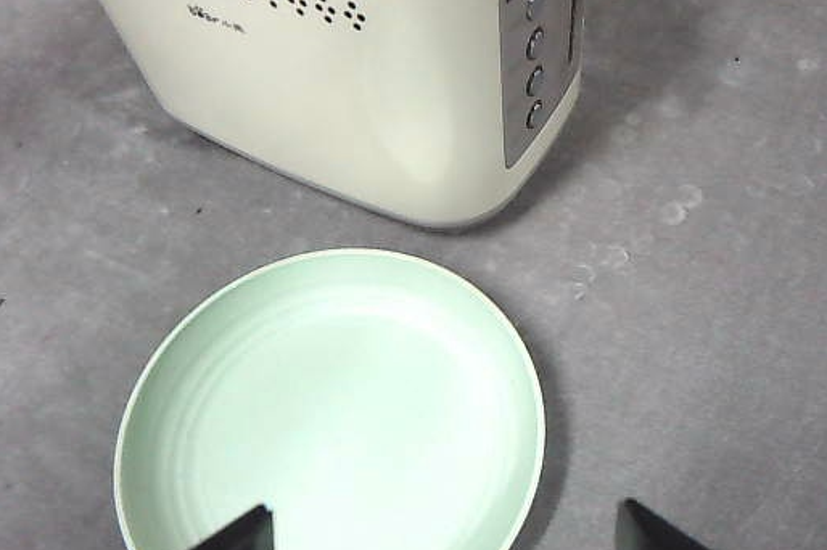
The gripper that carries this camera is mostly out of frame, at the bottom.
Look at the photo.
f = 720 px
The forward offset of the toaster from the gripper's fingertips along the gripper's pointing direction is 0.222 m.
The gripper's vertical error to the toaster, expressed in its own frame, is 0.063 m up.
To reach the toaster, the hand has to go left.
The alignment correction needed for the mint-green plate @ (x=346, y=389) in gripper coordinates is 0.049 m to the left and 0.078 m down.
